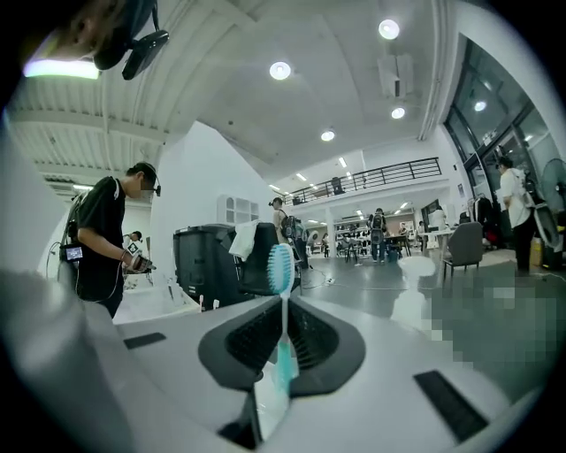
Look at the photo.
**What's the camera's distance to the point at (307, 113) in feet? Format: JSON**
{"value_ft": 13.1}

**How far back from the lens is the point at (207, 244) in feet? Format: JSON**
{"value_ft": 3.7}

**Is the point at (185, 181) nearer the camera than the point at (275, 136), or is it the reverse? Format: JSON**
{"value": "point at (185, 181)"}

